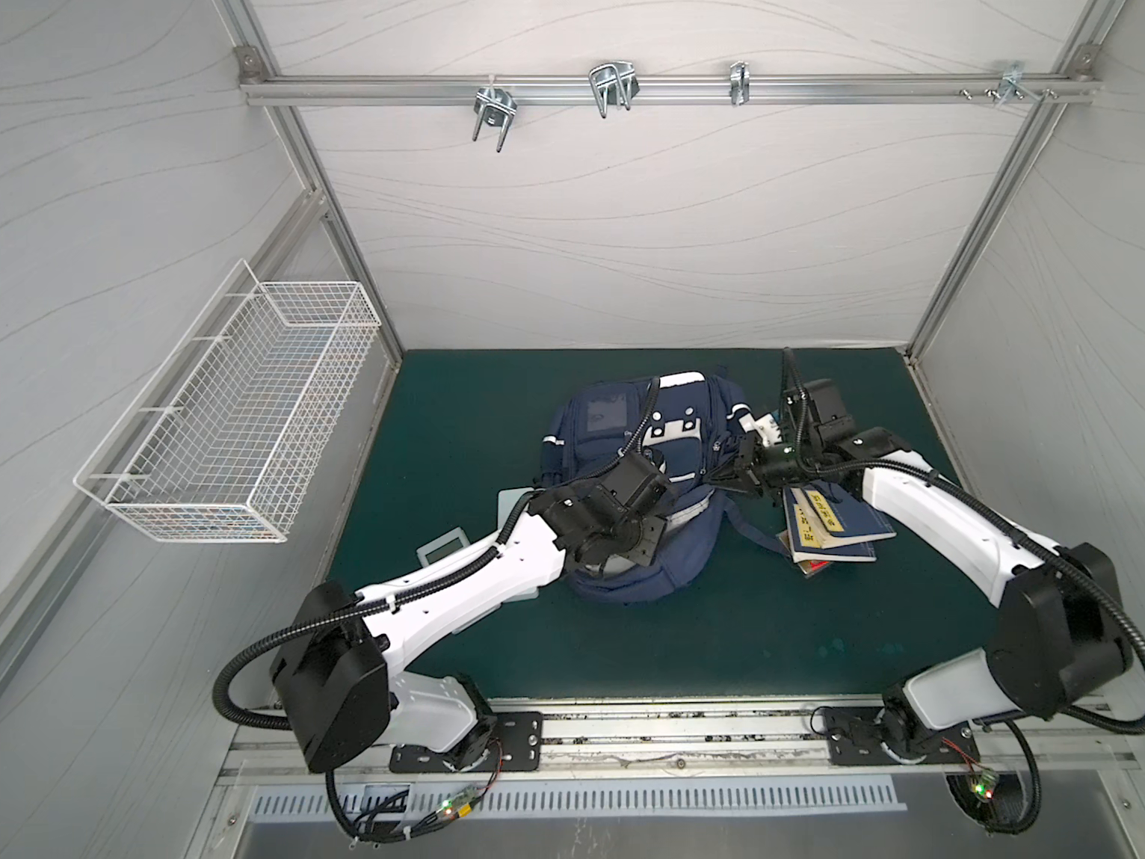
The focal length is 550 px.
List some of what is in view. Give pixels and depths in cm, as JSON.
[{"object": "white slotted cable duct", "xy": [871, 789], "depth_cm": 72.5}]
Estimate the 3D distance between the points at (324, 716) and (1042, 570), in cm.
58.6
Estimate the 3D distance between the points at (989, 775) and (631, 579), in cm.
53.7
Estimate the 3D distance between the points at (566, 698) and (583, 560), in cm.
35.8
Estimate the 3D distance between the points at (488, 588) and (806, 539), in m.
0.597
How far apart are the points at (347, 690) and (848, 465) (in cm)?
51.4
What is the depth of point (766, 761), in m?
0.748
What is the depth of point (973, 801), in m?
0.748
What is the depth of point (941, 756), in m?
0.740
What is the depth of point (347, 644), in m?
0.473
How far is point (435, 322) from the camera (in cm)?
119.9
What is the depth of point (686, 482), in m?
0.830
